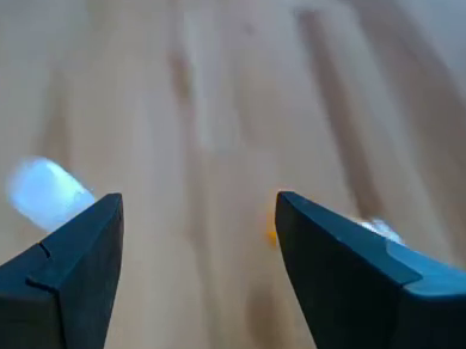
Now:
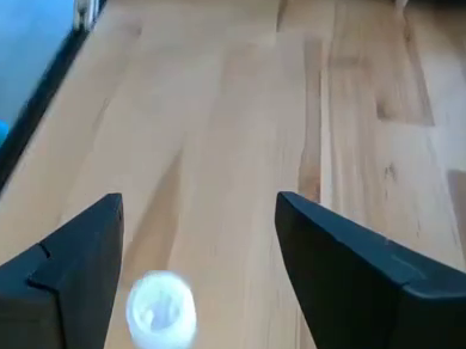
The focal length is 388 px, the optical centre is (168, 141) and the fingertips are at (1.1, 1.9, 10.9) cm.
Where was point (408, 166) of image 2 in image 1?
[262, 20]
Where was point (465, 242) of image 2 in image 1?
[317, 70]
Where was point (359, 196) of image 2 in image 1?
[223, 60]
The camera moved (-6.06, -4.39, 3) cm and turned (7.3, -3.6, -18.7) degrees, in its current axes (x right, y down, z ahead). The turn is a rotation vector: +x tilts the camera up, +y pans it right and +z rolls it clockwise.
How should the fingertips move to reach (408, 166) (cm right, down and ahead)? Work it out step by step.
Match in image 1: (262, 20)
Lens distortion: small
Corrected for the turn = (262, 20) rotated by (-7.3, 3.6, 18.7) degrees = (311, 110)
Disparity in x = 311 − 408 = -97 px
Pixels from centre = 311 − 168 = 143 px
Depth = (focal length × move right − pixels from centre × move ahead) / disparity = (388 × (-6.06) − 143 × 3) / (-97) = (-2351.28 − 429) / (-97) = -2780.28 / (-97) = 28.7 cm
Right of the camera ≈ 17.9 cm
Down from the camera ≈ 1.9 cm
From the fingertips = (right, down, depth) − fingertips = (17.9, 1.9, 28.7) − (1.1, 1.9, 10.9) = (16.8, 0.0, 17.8) cm
Between the fingers? no
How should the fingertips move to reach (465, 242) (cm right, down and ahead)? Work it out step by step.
Match in image 1: (317, 70)
Lens distortion: small
Corrected for the turn = (317, 70) rotated by (-7.3, 3.6, 18.7) degrees = (351, 174)
Disparity in x = 351 − 465 = -114 px
Pixels from centre = 351 − 168 = 183 px
Depth = (focal length × move right − pixels from centre × move ahead) / disparity = (388 × (-6.06) − 183 × 3) / (-114) = (-2351.28 − 549) / (-114) = -2900.28 / (-114) = 25.4 cm
Right of the camera ≈ 19.7 cm
Down from the camera ≈ 6.7 cm
From the fingertips = (right, down, depth) − fingertips = (19.7, 6.7, 25.4) − (1.1, 1.9, 10.9) = (18.6, 4.8, 14.5) cm
Between the fingers? no
